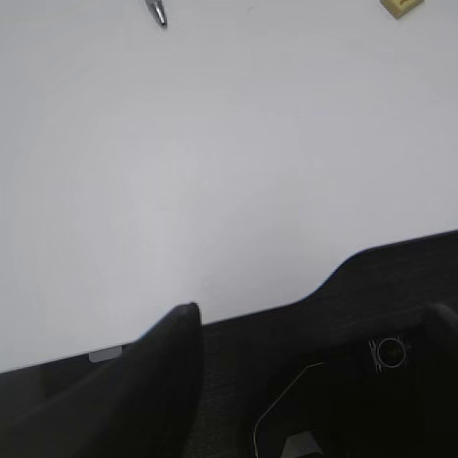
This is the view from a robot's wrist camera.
With respect to the gripper tips, the lateral displacement of the grey pen at [154, 9] is 106 mm to the left.
The remaining forward travel before the fingers are even with the grey pen at [154, 9] is 274 mm.
In this camera frame, the fingers aim at the grey pen at [154, 9] once they move up.
